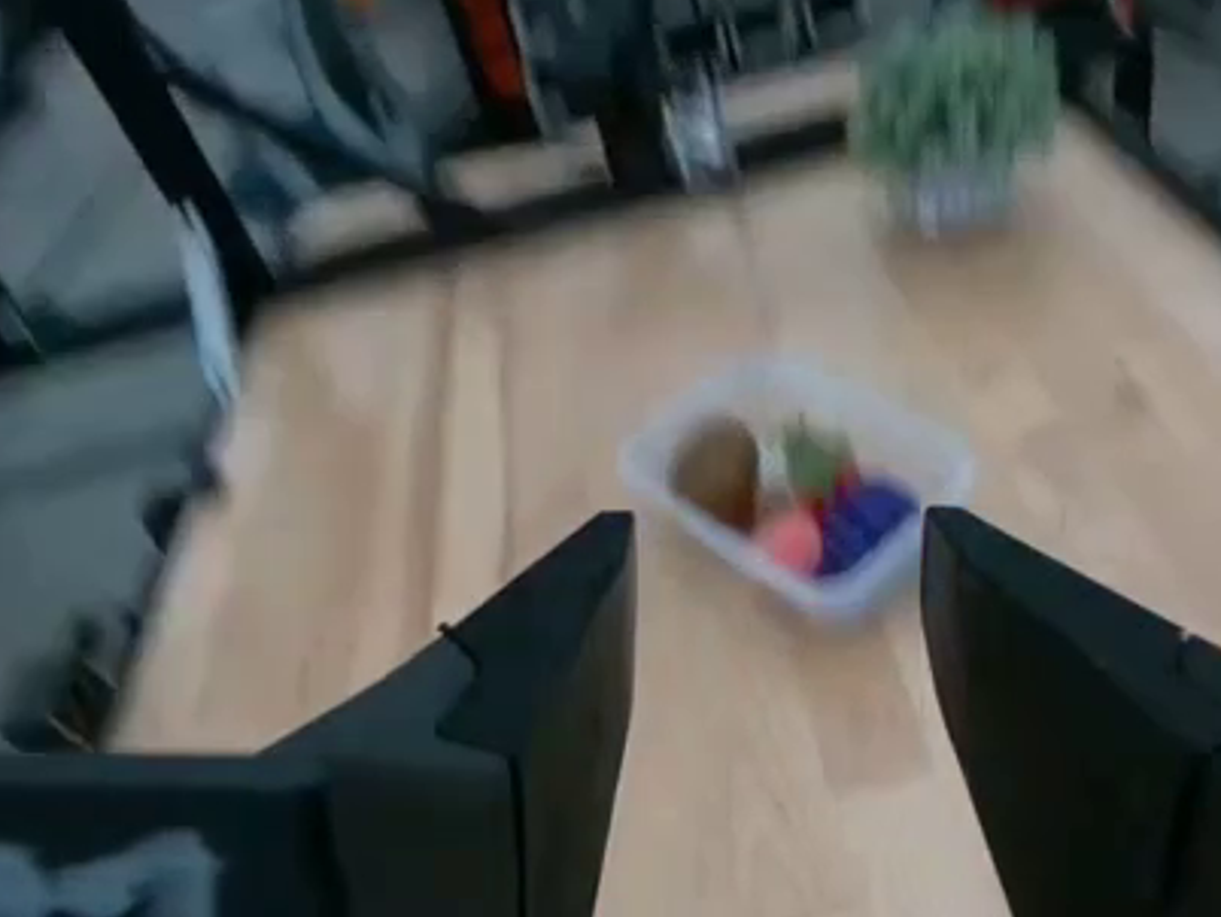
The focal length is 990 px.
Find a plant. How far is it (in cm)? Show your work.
Position in the image: (958, 113)
Edges: (860, 104), (1056, 83)
Apparent span = √((1056 − 860)² + (104 − 83)²) = 197 px
Physical span ≈ 13.2 cm
Distance from the camera = focal length × physical span / apparent span = 990 × 13.2 / 197 = 66.3 cm
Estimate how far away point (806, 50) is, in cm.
247.3
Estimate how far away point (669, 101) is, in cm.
84.1
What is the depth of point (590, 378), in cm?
69.0
